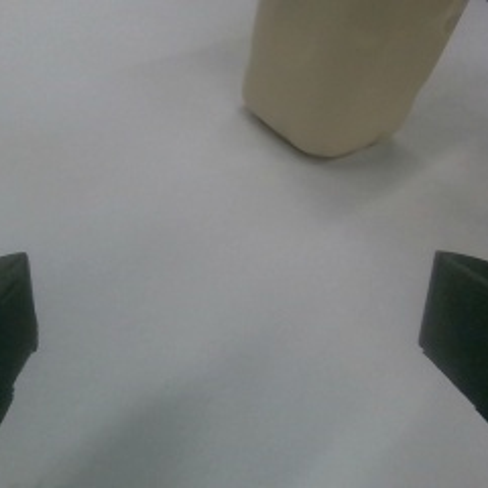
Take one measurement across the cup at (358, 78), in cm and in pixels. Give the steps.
Real size ≈ 9.9 cm
Edge pixels: (245, 78), (428, 78)
Size in the image = 428 − 245 = 183 px
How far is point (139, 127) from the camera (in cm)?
25.6
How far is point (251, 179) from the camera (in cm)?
23.4
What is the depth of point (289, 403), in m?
0.152
